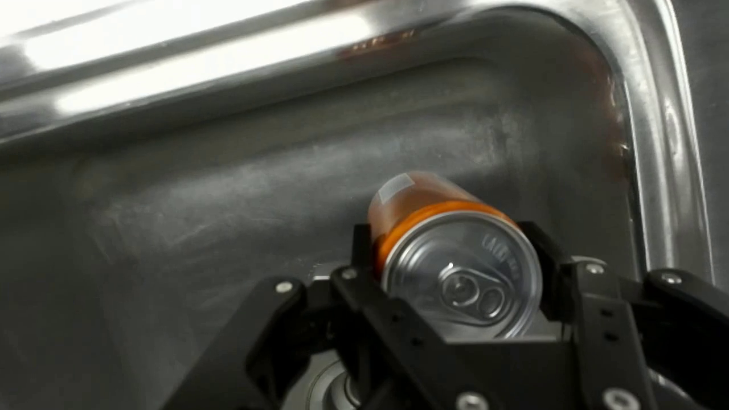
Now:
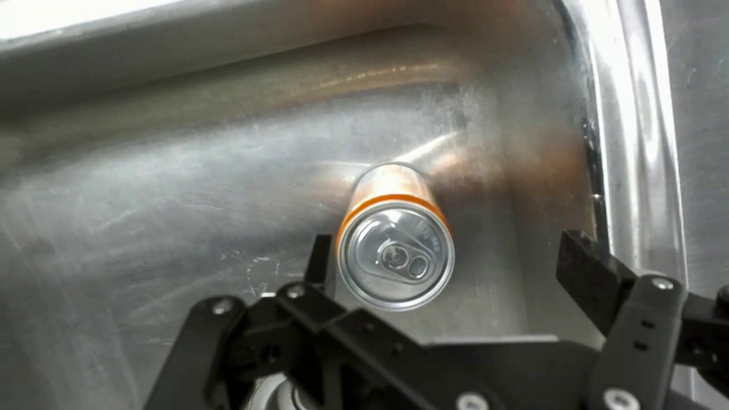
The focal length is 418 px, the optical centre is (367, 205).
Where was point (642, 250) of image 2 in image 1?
[674, 253]
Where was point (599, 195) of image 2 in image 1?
[635, 209]
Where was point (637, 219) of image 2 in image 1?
[668, 227]
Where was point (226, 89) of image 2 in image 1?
[290, 115]
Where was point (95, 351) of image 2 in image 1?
[173, 350]
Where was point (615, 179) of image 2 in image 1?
[649, 194]
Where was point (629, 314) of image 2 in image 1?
on the gripper
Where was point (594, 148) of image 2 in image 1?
[630, 168]
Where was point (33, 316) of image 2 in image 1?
[121, 320]
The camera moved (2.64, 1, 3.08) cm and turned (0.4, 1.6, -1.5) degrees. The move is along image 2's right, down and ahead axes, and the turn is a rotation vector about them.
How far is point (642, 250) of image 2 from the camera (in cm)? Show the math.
Same point in image 1: (674, 253)
Lens distortion: small
Without the rotation = (674, 253) rotated by (-0.4, -1.6, 1.5) degrees = (655, 263)
Parallax in x = 655 - 642 = 13 px
Pixels from centre = 655 - 367 = 288 px
Depth = (focal length * move right - pixels from centre * move ahead) / parallax = (418 * 2.64 - 288 * 3.08) / 13 = (1103.52 - 887.04) / 13 = 216.48 / 13 = 16.7 cm
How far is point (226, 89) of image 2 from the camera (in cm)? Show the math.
Same point in image 1: (290, 115)
Lens distortion: small
Without the rotation = (290, 115) rotated by (-0.4, -1.6, 1.5) degrees = (280, 115)
Parallax in x = 280 - 226 = 54 px
Pixels from centre = 280 - 367 = -87 px
Depth = (focal length * move right - pixels from centre * move ahead) / parallax = (418 * 2.64 - (-87) * 3.08) / 54 = (1103.52 - (-267.96)) / 54 = 1371.48 / 54 = 25.4 cm
